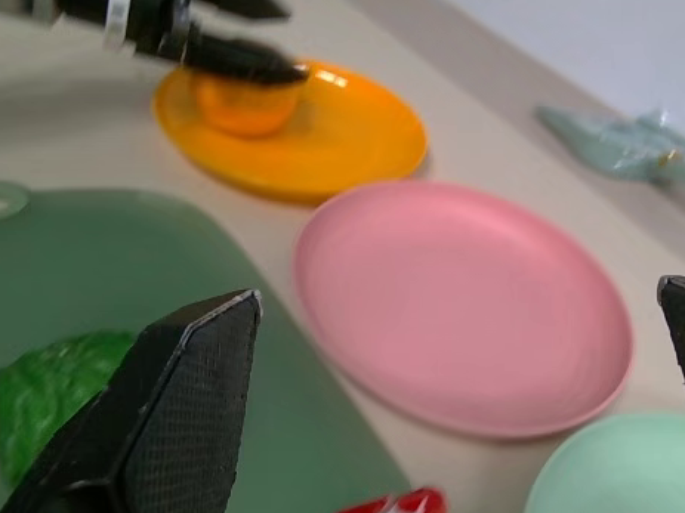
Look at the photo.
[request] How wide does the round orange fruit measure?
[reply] 0.037 metres
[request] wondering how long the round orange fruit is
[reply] 0.069 metres
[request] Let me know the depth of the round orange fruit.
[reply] 0.395 metres
